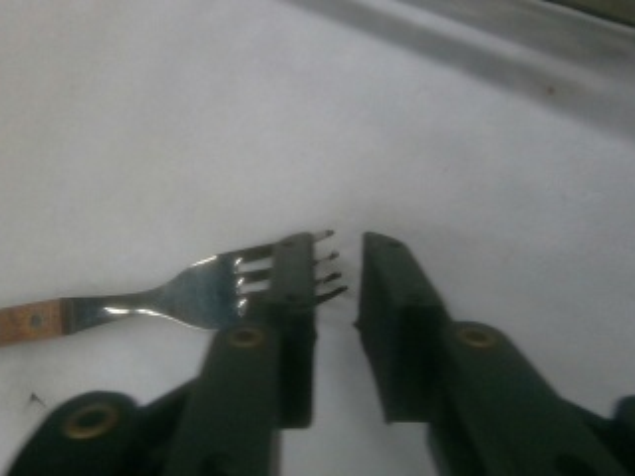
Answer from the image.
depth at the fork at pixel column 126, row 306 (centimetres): 15.0
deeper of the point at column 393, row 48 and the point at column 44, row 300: point at column 44, row 300
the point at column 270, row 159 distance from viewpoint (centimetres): 13.8
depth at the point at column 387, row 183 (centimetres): 12.4
